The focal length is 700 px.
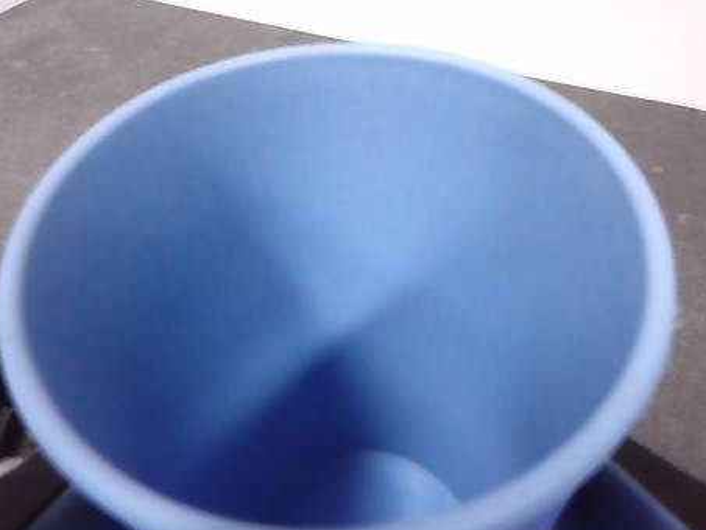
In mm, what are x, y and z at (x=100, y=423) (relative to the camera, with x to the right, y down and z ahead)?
(-32, 20, 88)

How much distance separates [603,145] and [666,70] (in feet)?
2.301

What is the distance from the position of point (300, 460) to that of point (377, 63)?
3.69 inches

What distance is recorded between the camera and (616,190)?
84mm

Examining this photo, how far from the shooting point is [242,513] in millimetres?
147

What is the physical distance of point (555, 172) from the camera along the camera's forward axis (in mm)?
96

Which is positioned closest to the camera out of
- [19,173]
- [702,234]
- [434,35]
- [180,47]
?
[702,234]

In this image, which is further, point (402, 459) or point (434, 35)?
point (434, 35)

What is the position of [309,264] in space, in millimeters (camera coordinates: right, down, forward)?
(-8, 0, 132)

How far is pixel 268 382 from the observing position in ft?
0.470

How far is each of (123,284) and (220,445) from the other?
0.156ft

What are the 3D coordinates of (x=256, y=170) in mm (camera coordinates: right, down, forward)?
(-16, -16, 116)

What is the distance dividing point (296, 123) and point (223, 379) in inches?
2.00

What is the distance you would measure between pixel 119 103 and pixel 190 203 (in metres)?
0.692

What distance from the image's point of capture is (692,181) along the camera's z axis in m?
0.633

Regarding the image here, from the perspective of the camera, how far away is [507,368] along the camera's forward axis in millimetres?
121

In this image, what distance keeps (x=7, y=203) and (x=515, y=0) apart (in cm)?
53.0

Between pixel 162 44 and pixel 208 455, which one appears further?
pixel 162 44

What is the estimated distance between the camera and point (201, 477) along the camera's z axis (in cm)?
13.0

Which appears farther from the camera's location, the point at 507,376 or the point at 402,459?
the point at 402,459

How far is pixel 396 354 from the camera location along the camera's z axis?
14.4 cm

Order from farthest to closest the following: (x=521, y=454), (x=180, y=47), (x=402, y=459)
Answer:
(x=180, y=47), (x=402, y=459), (x=521, y=454)

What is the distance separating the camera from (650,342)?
6.9 centimetres
